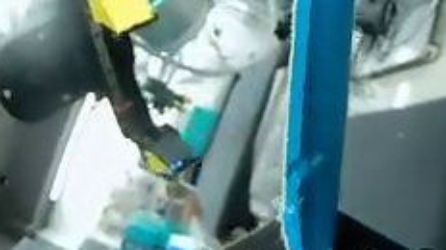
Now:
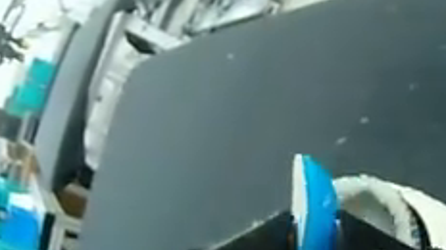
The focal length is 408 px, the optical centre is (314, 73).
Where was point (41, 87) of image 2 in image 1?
[203, 134]
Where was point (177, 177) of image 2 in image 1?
hidden
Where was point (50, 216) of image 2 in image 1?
out of view
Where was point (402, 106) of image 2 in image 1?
out of view
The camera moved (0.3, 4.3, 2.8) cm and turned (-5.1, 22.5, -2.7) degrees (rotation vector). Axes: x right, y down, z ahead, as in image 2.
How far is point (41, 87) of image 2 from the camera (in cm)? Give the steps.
Match in image 1: (203, 134)
Lens distortion: too large to triangulate
Estimated depth ≈ 228.5 cm
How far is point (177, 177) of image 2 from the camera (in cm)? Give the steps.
Match in image 1: hidden, so can't triangulate
Estimated depth ≈ 37.0 cm
